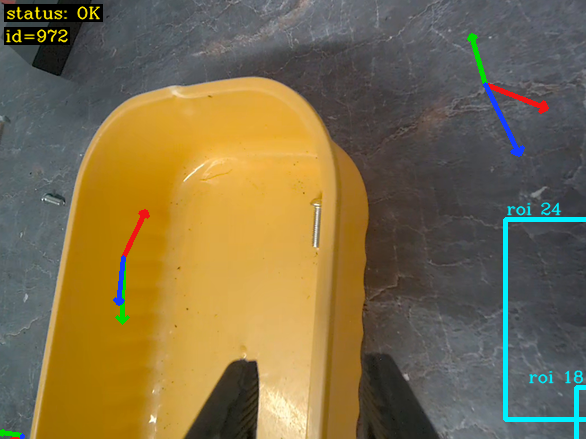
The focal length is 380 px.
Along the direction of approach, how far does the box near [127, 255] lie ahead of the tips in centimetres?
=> About 13.7 cm along the axis.
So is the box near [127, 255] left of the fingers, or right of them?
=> My answer: left.
